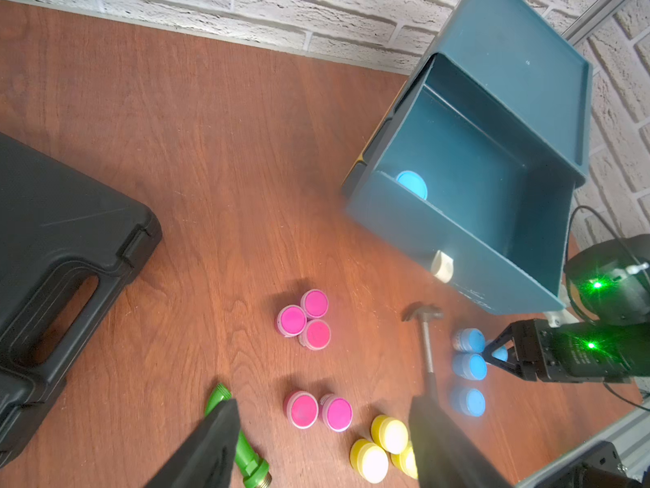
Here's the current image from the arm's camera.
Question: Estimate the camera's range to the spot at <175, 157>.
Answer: 365mm

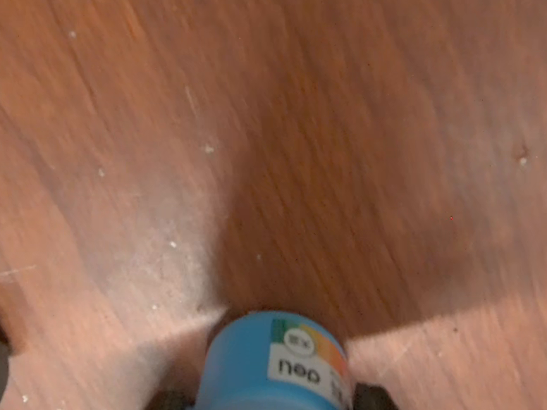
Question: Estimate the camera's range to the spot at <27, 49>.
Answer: 81mm

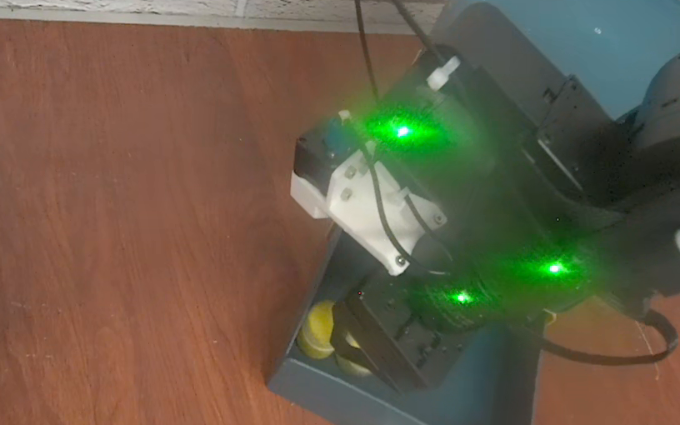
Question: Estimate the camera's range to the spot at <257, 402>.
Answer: 405mm

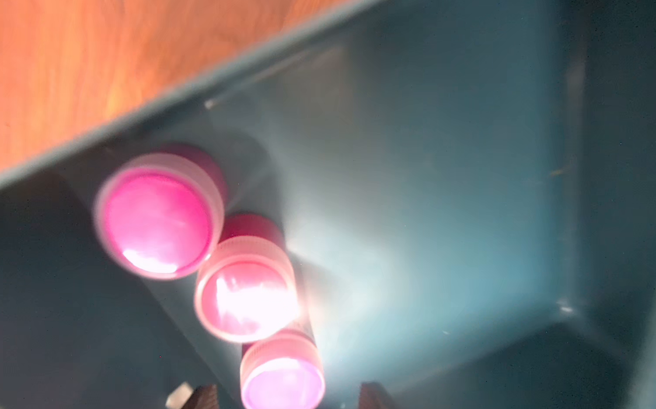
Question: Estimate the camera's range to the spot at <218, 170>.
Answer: 108mm

